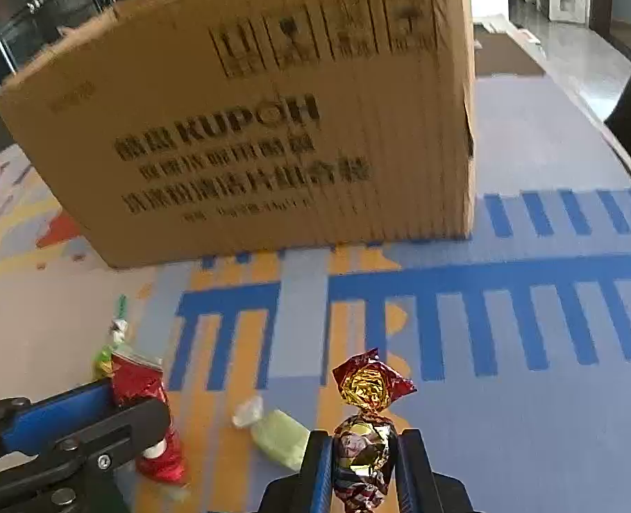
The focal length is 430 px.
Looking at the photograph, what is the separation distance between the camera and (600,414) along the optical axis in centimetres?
13.4

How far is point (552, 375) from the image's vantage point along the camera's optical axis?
0.499ft

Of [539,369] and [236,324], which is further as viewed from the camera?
[236,324]

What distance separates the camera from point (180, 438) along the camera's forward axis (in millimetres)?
176

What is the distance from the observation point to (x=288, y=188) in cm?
20.4

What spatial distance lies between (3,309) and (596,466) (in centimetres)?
42.1

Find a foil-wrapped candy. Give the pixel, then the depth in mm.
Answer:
[366,448], 101 mm

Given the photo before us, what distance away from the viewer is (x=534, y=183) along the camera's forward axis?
0.773 feet

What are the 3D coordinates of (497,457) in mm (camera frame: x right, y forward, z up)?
(68, 137, -74)

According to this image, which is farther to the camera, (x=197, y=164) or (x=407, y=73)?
(x=197, y=164)

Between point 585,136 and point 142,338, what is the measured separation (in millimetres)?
325

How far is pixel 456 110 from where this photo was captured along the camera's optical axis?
15.9 cm

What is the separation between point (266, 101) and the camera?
16.8 cm

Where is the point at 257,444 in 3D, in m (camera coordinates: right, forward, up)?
(-0.024, 0.158, -0.074)

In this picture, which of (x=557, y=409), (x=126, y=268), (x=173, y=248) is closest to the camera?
(x=557, y=409)

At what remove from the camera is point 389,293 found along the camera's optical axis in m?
0.204

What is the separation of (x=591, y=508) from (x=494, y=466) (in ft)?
0.140

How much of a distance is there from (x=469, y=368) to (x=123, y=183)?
194 millimetres
